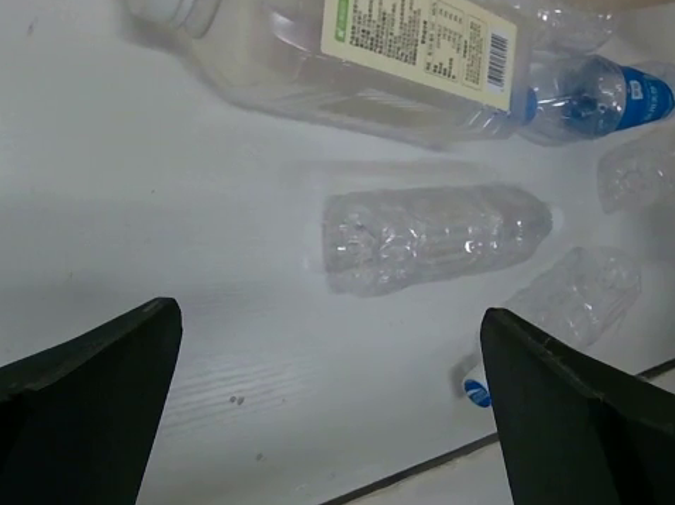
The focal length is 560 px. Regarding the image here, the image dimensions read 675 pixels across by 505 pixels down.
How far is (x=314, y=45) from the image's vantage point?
0.24m

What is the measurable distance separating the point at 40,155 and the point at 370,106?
0.16 metres

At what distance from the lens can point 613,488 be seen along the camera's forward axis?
0.238 feet

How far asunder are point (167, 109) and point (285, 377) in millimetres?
166

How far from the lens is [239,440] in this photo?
12.53 inches

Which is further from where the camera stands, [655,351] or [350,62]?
[655,351]

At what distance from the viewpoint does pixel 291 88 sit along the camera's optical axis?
26.4 centimetres

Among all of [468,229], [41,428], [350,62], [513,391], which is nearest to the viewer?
[41,428]

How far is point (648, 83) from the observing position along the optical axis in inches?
18.29

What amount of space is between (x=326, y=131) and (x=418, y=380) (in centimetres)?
19.3

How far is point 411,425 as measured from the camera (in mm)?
408

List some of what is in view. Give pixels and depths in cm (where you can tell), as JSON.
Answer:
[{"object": "labelled bottle", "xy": [350, 27], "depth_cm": 24.5}, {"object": "ribbed clear bottle", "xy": [435, 237]}]

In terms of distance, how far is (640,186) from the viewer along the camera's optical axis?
0.61m

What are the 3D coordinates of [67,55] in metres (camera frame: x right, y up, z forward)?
(-0.121, 0.088, 0.248)

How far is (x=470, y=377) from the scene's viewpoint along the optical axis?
41.1 centimetres

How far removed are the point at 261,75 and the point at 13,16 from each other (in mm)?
106

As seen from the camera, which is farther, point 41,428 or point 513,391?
point 513,391

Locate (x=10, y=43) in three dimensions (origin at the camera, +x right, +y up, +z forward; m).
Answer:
(-0.138, 0.089, 0.235)
